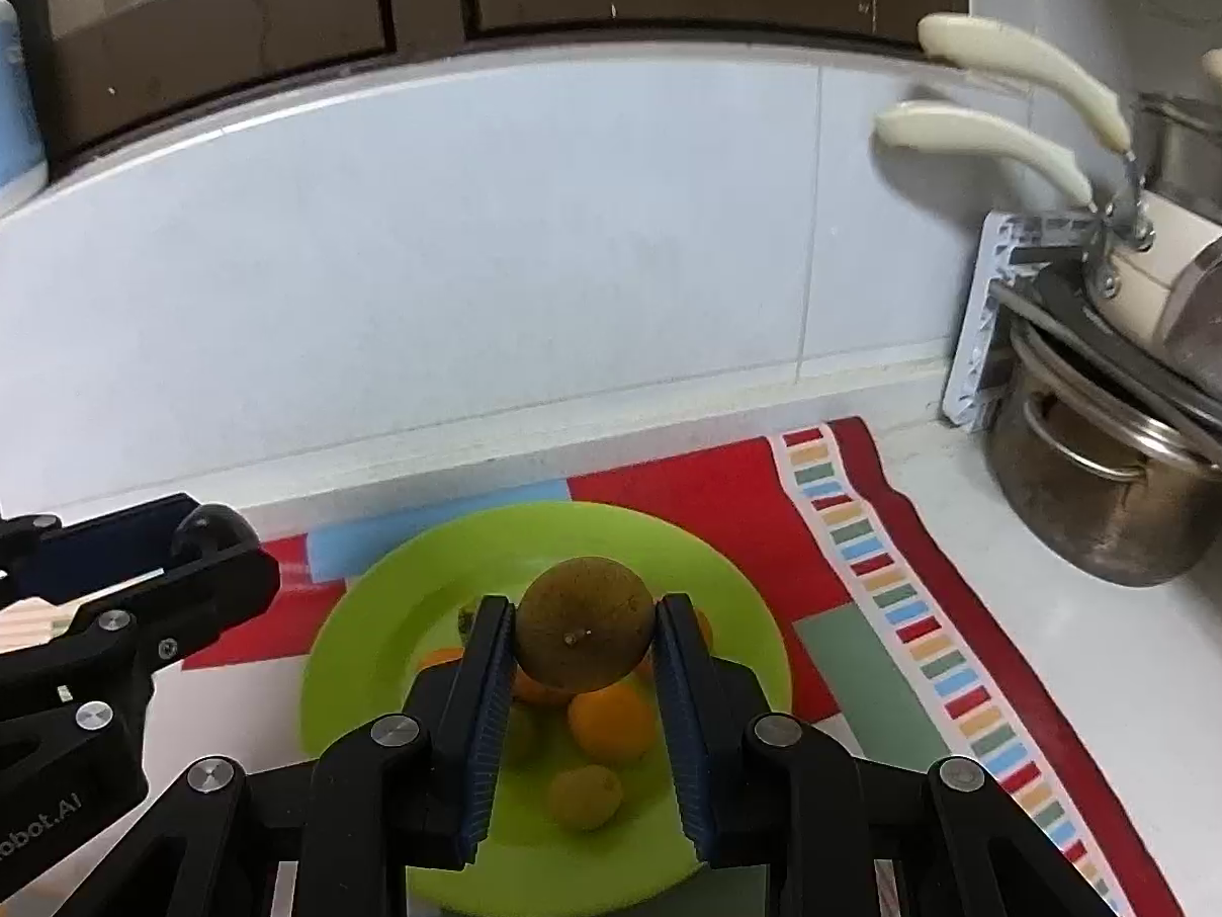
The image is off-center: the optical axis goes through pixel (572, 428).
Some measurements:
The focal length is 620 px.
Write the position of the brown kiwi relative to the camera as x, y, z, in metres, using the axes x right, y down, z forward. [0.000, 0.033, 0.109]
